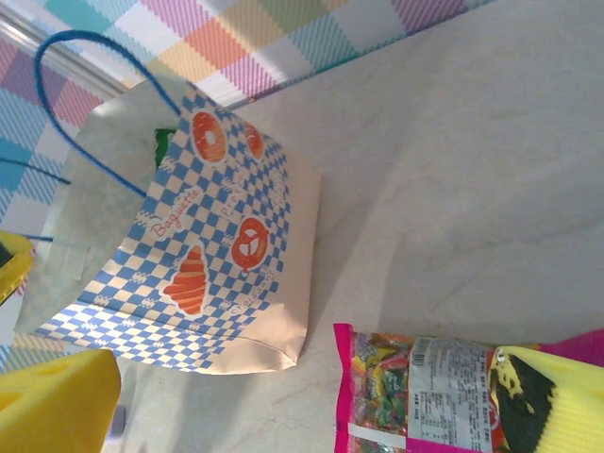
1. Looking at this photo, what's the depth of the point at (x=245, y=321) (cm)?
Approximately 40.3 cm.
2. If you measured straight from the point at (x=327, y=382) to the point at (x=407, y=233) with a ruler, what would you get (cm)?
Straight line: 20.0 cm.
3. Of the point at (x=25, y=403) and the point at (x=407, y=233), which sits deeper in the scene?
My answer is the point at (x=407, y=233).
